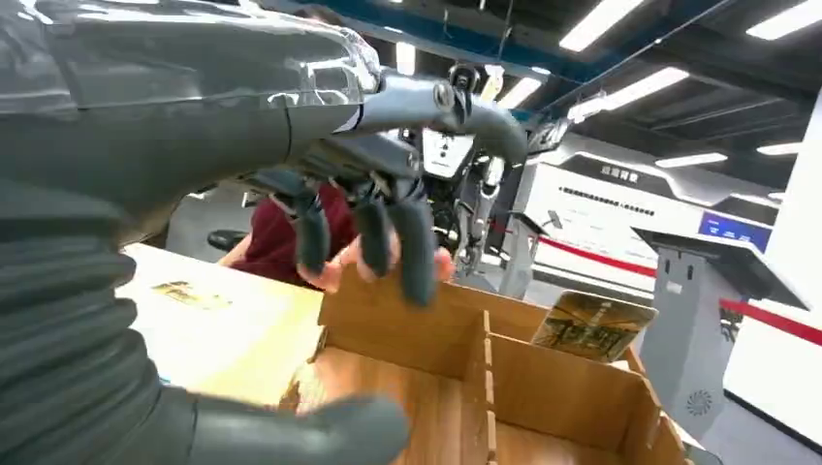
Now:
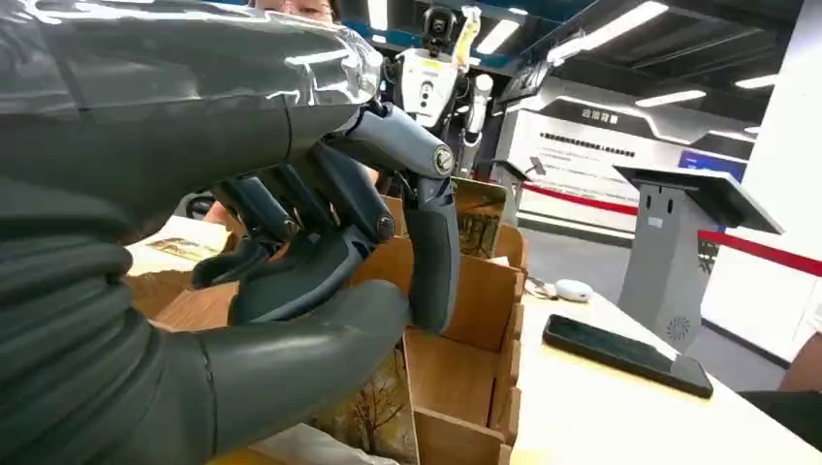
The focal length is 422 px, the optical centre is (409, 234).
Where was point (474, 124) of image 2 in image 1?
[492, 176]
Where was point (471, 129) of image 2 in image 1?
[489, 181]
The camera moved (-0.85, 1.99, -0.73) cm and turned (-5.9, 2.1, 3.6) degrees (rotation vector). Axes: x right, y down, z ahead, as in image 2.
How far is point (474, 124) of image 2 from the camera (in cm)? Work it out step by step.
Same point in image 1: (492, 176)
Lens distortion: small
Corrected for the turn = (492, 176) rotated by (5.9, -2.1, -3.6) degrees = (472, 127)
Disparity in y = 127 - 124 = 3 px, too small to triangulate
Depth ~ 215.0 cm
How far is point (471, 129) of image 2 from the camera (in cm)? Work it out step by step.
Same point in image 1: (489, 181)
Lens distortion: small
Corrected for the turn = (489, 181) rotated by (5.9, -2.1, -3.6) degrees = (470, 132)
Disparity in y = 132 - 129 = 3 px, too small to triangulate
Depth ~ 215.2 cm
